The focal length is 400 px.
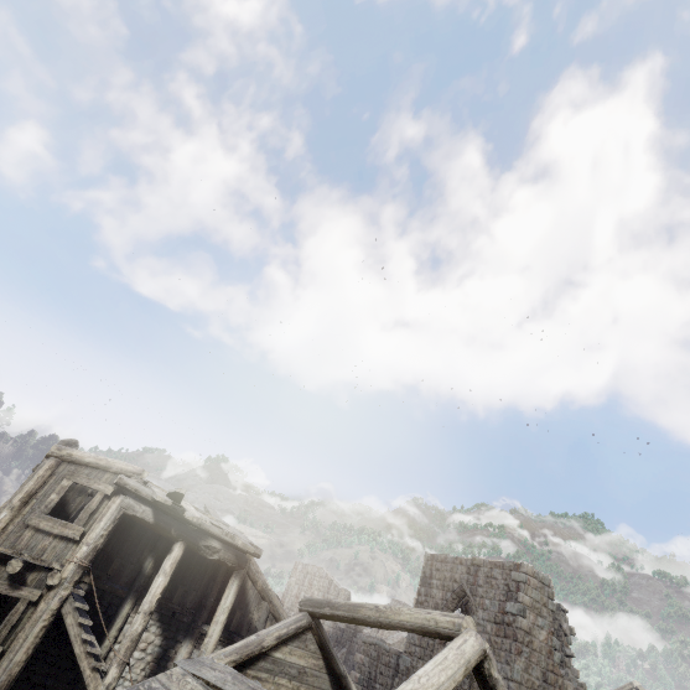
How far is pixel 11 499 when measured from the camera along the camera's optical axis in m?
10.2

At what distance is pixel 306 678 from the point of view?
905 centimetres

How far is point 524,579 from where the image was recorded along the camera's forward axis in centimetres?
1552

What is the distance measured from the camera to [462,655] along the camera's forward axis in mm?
5990

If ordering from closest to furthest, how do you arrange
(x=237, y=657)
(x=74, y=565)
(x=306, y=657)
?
(x=237, y=657)
(x=306, y=657)
(x=74, y=565)

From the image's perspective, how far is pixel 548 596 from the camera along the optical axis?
15914mm

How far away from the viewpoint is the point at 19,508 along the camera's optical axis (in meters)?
10.2

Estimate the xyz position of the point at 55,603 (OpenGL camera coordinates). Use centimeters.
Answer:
(-736, -666, -985)

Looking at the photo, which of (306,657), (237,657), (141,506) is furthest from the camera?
(141,506)

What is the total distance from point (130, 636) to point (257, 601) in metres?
5.36

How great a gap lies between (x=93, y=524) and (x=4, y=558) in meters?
1.93

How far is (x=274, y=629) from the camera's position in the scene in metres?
8.85

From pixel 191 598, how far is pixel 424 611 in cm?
1006

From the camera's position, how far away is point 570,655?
17.4 meters

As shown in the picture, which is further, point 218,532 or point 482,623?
point 482,623

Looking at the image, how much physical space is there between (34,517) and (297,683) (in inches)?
313

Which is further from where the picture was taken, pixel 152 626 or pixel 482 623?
pixel 482 623

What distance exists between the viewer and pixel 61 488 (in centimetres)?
1086

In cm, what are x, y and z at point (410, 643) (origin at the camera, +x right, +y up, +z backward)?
(310, -1418, -1786)

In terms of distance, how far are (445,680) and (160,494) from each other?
9140mm

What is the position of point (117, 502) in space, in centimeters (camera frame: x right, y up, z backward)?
(-661, -467, -1138)

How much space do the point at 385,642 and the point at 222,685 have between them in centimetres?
3556

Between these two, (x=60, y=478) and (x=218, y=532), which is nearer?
(x=60, y=478)
